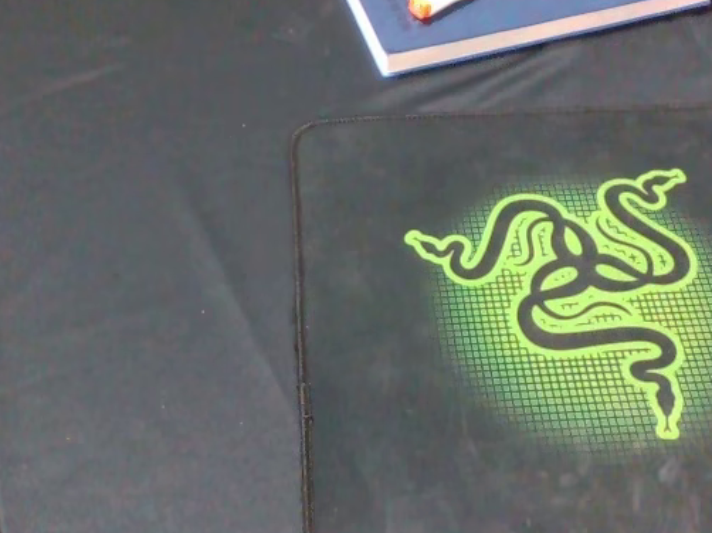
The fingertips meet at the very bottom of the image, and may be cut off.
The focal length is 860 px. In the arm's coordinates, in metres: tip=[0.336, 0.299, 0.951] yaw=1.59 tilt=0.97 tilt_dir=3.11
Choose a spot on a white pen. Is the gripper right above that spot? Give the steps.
White pen: at (430, 2)
Where the gripper would land: below the picture
Error right in the picture ≈ 0.072 m
Error up in the picture ≈ 0.352 m
Picture right, in the arm's axes = (cos(yaw), sin(yaw)) = (cos(1.59), sin(1.59)) = (-0.019, 1.000)
Picture up, in the arm's axes = (-sin(yaw), cos(yaw)) = (-1.000, -0.019)
Move = error right × picture right + error up × picture up = 0.072 × (-0.019, 1.000) + 0.352 × (-1.000, -0.019) = (-0.353, 0.065) m
Target = tip + move = (0.336, 0.299) + (-0.353, 0.065) = (-0.017, 0.364) m
Distance to move = √((-0.353)² + 0.065²) = 0.359 m
Lined up (within 0.02 m)? 0.359 ≥ 0.02, so no
